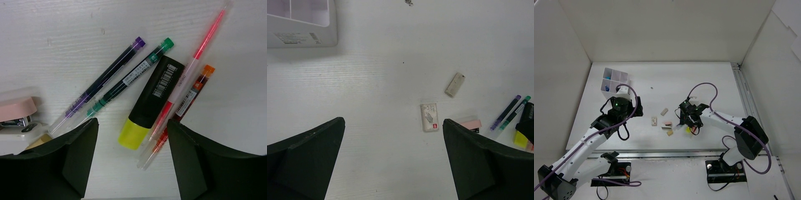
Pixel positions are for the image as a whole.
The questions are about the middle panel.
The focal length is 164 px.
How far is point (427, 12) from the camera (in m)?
0.367
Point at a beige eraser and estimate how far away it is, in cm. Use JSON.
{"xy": [455, 84], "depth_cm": 34.4}
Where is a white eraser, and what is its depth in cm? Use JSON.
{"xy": [430, 117], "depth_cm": 32.2}
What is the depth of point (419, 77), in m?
0.344
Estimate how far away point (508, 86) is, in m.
0.376
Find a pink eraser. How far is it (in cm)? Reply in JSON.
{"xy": [470, 123], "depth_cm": 32.6}
